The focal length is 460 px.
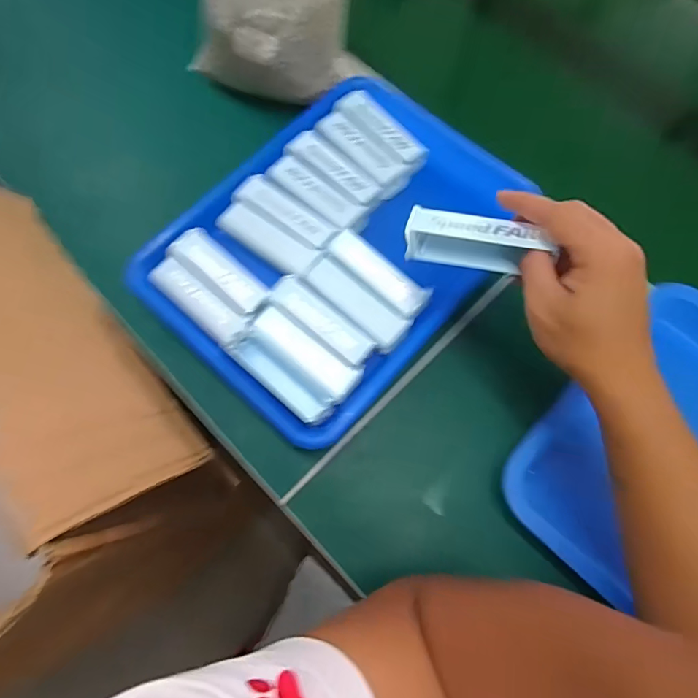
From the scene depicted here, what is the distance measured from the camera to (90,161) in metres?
0.602

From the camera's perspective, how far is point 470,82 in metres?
0.809

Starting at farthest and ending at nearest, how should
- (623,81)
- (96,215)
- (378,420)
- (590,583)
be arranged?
1. (623,81)
2. (96,215)
3. (378,420)
4. (590,583)

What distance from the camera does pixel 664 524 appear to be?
0.826ft

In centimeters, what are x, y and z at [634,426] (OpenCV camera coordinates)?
(16.8, 4.5, 26.9)

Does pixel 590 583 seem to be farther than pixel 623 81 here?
No

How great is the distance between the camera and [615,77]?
732mm

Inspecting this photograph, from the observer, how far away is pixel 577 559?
1.070ft

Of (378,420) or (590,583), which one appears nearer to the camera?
(590,583)

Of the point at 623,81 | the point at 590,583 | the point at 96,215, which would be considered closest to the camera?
the point at 590,583

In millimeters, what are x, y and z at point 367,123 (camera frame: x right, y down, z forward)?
(19, -231, 466)

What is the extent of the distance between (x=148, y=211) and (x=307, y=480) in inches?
18.84

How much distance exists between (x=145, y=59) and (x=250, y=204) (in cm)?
35.5

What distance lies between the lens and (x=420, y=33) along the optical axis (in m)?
0.779

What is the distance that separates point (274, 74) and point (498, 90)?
500 mm

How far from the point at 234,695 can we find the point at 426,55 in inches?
35.90

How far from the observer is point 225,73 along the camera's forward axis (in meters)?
0.491

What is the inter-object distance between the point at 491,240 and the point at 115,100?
565 millimetres

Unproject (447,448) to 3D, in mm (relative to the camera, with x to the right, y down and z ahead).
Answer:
(84, 85, 387)

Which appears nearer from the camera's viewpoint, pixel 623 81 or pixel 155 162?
pixel 155 162

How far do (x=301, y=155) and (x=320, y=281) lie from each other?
0.138m

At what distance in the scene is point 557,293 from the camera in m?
0.279

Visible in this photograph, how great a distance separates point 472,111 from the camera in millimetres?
827
